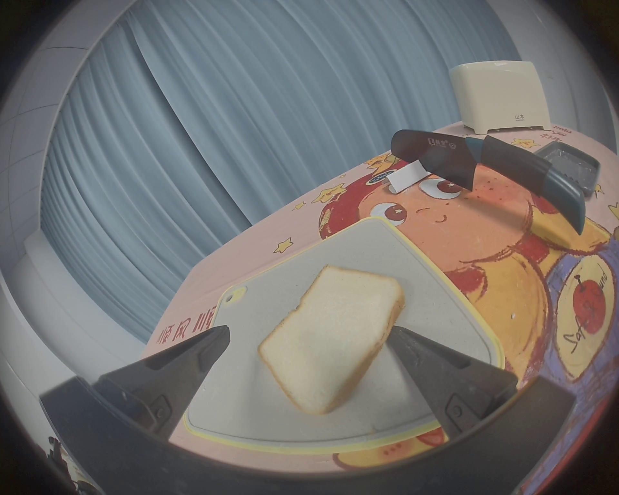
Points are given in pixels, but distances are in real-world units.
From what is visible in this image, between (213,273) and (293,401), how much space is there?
0.353 metres

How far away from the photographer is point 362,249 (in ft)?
0.534

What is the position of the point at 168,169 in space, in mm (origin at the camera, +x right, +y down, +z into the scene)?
(-815, -452, 735)

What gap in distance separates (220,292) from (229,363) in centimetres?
15.7

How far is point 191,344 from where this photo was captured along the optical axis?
62mm

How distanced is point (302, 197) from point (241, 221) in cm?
64.8

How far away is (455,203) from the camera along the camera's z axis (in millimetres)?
140

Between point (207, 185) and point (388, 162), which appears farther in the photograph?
point (207, 185)

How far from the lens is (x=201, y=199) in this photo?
2.824 feet

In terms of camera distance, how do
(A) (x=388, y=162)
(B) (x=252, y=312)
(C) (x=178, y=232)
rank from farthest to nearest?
1. (C) (x=178, y=232)
2. (A) (x=388, y=162)
3. (B) (x=252, y=312)

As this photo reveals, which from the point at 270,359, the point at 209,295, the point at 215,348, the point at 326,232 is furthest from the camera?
the point at 209,295

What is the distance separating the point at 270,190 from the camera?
89.0 centimetres

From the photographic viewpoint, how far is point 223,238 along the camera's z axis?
1.005 m

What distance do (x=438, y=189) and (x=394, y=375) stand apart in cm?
21.0

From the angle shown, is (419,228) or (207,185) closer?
(419,228)

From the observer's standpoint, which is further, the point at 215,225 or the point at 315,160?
the point at 215,225

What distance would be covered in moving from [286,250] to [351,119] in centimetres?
85.4

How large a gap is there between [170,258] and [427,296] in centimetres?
151.8

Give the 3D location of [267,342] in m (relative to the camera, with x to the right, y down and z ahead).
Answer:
(-0.033, 0.074, 0.118)

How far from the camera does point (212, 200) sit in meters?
0.857

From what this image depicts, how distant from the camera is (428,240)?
0.131 meters

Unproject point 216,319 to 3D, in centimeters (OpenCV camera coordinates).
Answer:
(-12.6, 9.8, 19.8)

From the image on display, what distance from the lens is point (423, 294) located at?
0.320 ft
